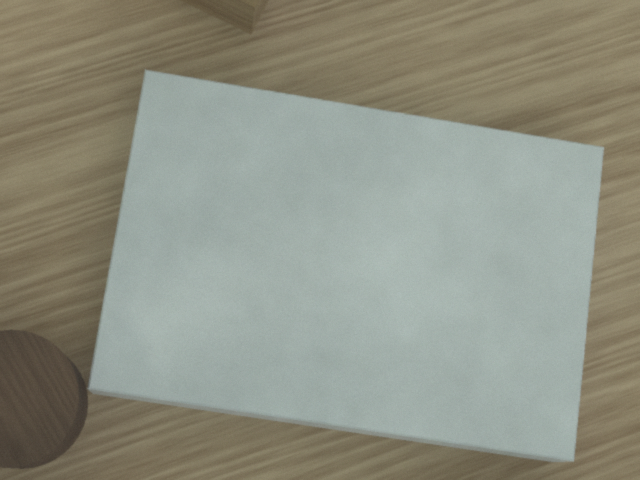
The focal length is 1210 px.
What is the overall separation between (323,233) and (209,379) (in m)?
0.08

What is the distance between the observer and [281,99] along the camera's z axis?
53.7cm

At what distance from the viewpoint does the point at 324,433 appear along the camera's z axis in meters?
0.54

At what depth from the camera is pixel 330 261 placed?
52.5cm

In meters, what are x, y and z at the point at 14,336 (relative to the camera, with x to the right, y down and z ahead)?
(-0.124, 0.039, 0.490)

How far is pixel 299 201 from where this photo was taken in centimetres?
52.9

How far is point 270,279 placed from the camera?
0.52 m

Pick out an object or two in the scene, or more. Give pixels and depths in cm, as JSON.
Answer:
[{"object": "box", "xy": [351, 269], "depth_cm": 52.5}]

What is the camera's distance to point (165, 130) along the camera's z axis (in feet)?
1.73

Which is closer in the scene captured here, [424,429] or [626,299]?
[424,429]

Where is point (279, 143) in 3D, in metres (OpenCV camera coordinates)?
(-0.018, -0.043, 0.533)

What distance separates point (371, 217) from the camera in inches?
20.89

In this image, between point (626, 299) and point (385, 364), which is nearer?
point (385, 364)

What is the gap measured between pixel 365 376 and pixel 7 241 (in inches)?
6.78

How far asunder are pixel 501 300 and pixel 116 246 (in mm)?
169

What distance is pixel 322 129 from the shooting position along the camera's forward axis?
536mm

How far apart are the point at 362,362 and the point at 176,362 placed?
7.9 cm
